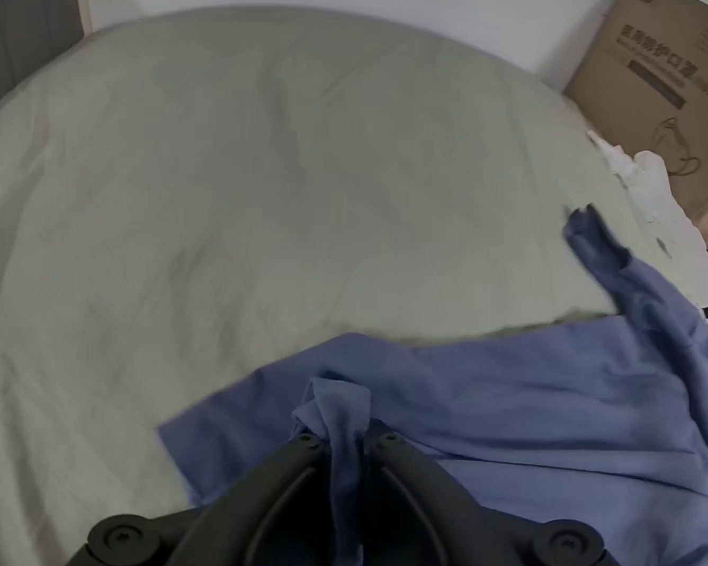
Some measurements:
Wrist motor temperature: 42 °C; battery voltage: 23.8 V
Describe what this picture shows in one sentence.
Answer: A black gripper pinches a piece of blue fabric, with more of the blue cloth spread over a pale green covered surface and a brown cardboard box in the top right corner.
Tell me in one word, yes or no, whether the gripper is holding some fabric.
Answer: Yes
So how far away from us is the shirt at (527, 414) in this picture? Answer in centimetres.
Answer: 13.0 cm
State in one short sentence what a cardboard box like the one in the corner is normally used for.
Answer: It is normally used for packing, storing or shipping goods.
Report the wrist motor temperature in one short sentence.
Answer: The wrist motor temperature is 42 °C.
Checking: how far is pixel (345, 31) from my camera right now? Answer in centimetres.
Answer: 41.3 cm
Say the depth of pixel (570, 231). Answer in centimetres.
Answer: 22.0 cm
